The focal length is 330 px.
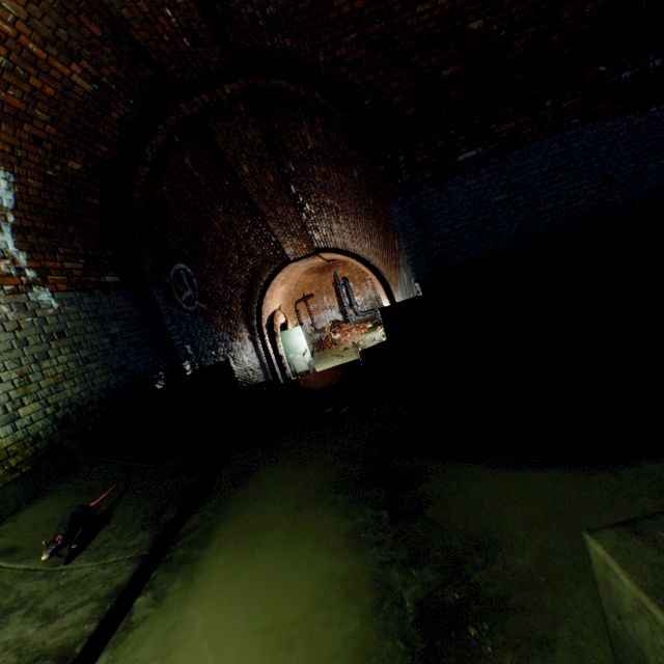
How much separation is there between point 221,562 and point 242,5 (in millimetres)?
5502

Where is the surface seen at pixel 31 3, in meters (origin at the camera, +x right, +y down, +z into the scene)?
(-2.76, -3.01, 3.05)

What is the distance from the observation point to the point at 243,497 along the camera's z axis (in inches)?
108

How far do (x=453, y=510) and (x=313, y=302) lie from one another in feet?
57.6

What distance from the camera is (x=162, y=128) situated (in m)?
5.10

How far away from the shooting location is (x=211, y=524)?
2.53m

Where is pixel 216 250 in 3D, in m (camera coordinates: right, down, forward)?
(-2.74, -1.93, 7.88)

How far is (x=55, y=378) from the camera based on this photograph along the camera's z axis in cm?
359

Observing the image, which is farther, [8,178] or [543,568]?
[8,178]

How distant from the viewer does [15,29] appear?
3.09m

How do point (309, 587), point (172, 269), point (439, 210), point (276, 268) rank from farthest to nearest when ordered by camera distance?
point (276, 268) → point (172, 269) → point (439, 210) → point (309, 587)

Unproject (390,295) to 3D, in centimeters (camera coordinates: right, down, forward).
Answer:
(182, -114, 1028)

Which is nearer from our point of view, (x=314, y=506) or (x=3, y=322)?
(x=314, y=506)

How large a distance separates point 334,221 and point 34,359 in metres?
6.92

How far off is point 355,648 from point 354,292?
19124 millimetres

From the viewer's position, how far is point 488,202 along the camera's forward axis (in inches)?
200

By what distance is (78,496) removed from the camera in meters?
3.00

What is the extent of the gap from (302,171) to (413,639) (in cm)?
748

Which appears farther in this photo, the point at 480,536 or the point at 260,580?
the point at 260,580

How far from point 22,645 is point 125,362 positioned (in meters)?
3.39

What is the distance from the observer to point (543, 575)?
4.01 feet

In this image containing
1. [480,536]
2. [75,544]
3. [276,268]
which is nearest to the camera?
[480,536]

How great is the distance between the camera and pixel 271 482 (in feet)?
9.23
